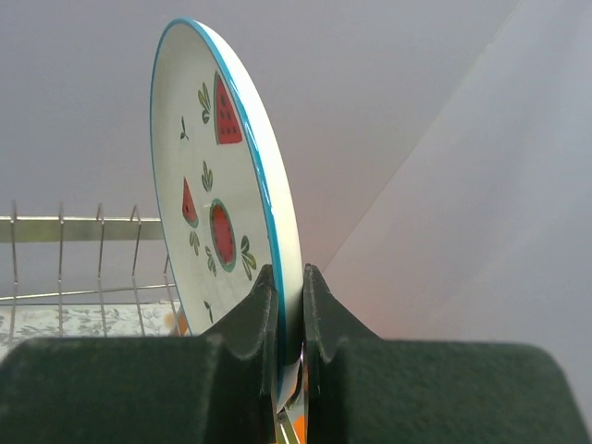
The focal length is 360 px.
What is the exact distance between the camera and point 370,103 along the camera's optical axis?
0.537 m

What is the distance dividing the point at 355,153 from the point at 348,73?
0.139 meters

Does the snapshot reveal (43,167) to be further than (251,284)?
Yes

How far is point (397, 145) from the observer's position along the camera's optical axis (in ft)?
2.001

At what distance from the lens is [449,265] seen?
0.536 meters

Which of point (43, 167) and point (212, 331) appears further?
point (43, 167)

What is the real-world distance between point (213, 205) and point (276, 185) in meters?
0.102

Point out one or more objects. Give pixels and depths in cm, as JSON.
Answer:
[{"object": "watermelon plate", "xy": [222, 213], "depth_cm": 19.8}]

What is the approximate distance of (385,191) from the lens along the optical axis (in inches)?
26.42

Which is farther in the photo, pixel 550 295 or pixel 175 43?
pixel 550 295

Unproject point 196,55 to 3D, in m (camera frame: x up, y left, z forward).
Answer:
(0.083, 0.049, 0.177)

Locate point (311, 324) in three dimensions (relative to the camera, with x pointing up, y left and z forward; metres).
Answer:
(-0.023, -0.004, 0.086)

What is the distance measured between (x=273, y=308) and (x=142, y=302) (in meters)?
0.671

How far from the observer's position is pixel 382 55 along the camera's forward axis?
0.490 m

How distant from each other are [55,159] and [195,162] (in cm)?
35.0

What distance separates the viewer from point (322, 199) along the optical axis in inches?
25.85

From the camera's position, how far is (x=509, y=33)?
489mm

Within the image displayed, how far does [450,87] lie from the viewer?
551 mm
